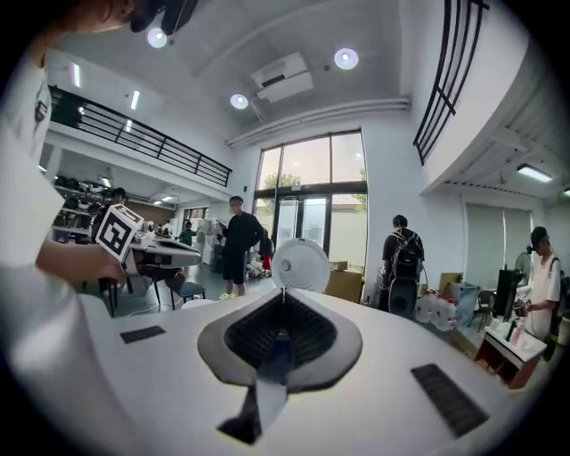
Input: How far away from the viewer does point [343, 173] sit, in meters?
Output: 3.346 meters
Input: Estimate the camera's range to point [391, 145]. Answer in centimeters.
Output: 255.7 centimeters
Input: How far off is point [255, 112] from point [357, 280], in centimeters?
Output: 591.2 centimeters
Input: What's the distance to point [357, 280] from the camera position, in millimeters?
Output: 1769 millimeters
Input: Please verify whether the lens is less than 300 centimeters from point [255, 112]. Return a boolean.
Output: False
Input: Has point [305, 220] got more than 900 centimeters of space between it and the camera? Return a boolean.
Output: False
